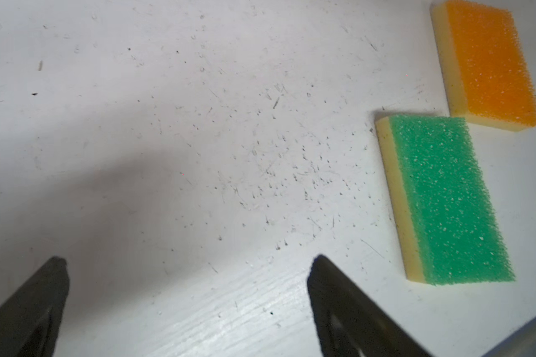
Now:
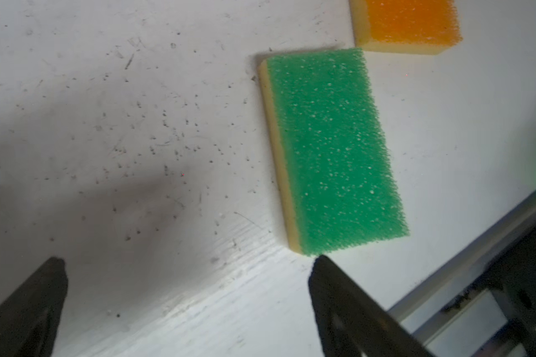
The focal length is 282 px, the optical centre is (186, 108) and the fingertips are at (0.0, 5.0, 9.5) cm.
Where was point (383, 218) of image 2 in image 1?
[492, 262]
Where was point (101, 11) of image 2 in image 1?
[254, 60]
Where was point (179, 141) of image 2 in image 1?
[316, 173]
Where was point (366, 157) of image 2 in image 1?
[474, 208]
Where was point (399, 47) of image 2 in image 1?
[490, 122]
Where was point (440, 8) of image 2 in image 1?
[523, 95]
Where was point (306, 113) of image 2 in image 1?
[425, 164]
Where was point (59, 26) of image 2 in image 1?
[223, 68]
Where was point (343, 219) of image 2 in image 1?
[460, 257]
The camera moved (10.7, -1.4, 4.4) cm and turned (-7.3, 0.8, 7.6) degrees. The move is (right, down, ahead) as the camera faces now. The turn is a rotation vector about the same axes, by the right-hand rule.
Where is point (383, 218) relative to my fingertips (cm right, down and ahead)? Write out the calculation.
Match in image 1: (492, 262)
Lens distortion: small
Without the rotation = (492, 262) rotated by (7.3, -0.8, -7.6) degrees = (483, 179)
Disparity in x = 483 - 383 = 100 px
Pixels from centre = 483 - 186 = 297 px
Depth = (focal length * move right - pixels from centre * move ahead) / disparity = (282 * 10.7 - 297 * 4.4) / 100 = (3017.4 - 1306.8) / 100 = 1710.6 / 100 = 17.1 cm
Right of the camera: about 12.0 cm
Down from the camera: about 6.2 cm
Offset = (right, down, depth) - fingertips = (12.0, 6.2, 17.1) - (0.0, 5.0, 9.5) = (12.0, 1.2, 7.6) cm
Between the fingers? no
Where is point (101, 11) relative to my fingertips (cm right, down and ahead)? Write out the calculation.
Match in image 1: (254, 60)
Lens distortion: small
Without the rotation = (254, 60) rotated by (7.3, -0.8, -7.6) degrees = (242, 14)
Disparity in x = 242 - 101 = 141 px
Pixels from centre = 242 - 186 = 56 px
Depth = (focal length * move right - pixels from centre * move ahead) / disparity = (282 * 10.7 - 56 * 4.4) / 141 = (3017.4 - 246.4) / 141 = 2771 / 141 = 19.7 cm
Right of the camera: about -5.9 cm
Down from the camera: about -6.4 cm
Offset = (right, down, depth) - fingertips = (-5.9, -6.4, 19.7) - (0.0, 5.0, 9.5) = (-5.9, -11.4, 10.2) cm
Between the fingers? no
